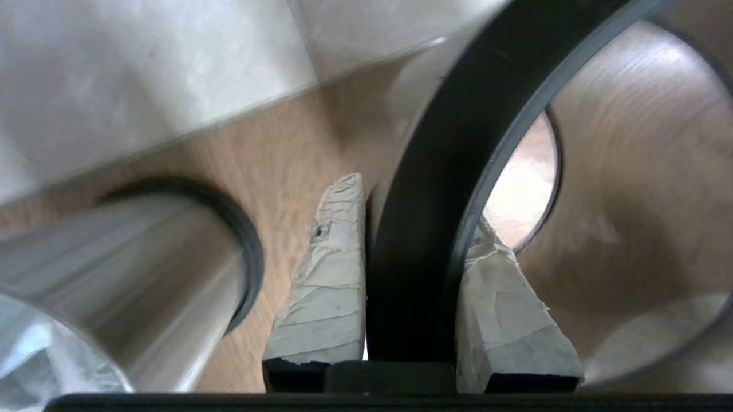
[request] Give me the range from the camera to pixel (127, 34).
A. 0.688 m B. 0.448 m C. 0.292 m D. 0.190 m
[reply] B
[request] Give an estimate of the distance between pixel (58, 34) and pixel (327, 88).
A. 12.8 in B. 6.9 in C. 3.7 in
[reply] A
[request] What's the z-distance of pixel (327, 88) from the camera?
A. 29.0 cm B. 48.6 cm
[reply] B
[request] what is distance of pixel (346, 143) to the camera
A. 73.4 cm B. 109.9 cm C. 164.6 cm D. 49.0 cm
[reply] D
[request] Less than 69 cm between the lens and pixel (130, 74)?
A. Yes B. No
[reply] A
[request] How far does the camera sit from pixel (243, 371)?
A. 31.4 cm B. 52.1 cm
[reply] B
